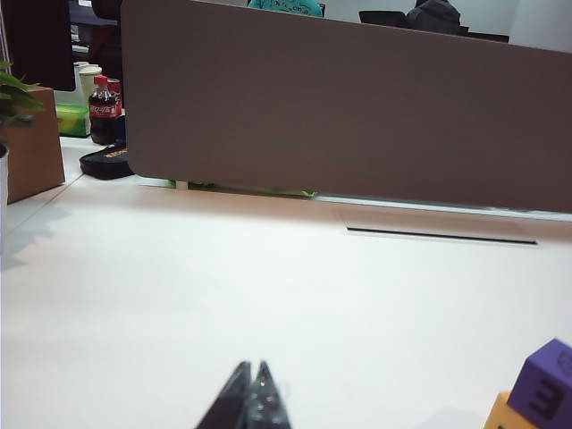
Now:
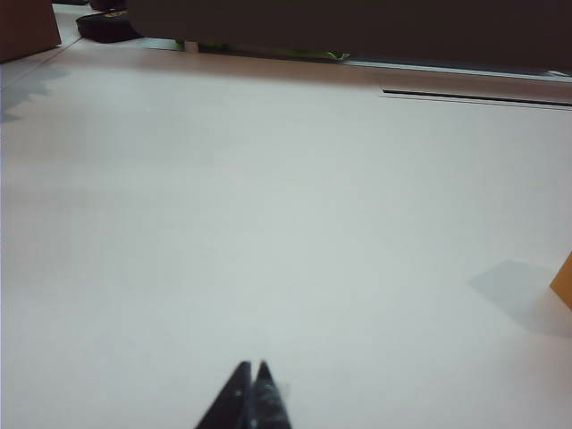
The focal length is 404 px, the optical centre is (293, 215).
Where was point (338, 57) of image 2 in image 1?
[309, 194]
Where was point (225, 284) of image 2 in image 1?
out of view
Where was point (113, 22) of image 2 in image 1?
[113, 163]
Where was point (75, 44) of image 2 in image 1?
[77, 181]
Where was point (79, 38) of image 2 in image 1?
[80, 175]
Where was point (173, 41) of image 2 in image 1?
[167, 180]
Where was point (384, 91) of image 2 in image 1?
[348, 228]
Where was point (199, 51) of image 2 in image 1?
[188, 188]
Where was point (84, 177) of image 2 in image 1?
[82, 325]
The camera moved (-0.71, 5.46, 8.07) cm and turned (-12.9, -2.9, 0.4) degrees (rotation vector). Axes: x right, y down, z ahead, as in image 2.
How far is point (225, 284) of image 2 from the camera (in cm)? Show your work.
Match in image 1: out of view, so can't triangulate
Estimated depth ≈ 29.1 cm
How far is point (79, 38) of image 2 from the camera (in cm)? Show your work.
Match in image 1: (80, 175)
Lens distortion: small
With the camera's turn undone = (80, 175) rotated by (12.9, 2.9, -0.4) degrees = (95, 83)
Parallax in y = 83 - 38 = 45 px
Pixels from centre = 83 - 215 = -132 px
Depth = (focal length * move down - pixels from centre * move ahead) / parallax = (404 * 5.46 - (-132) * 8.07) / 45 = (2205.84 - (-1065.24)) / 45 = 3271.08 / 45 = 72.7 cm
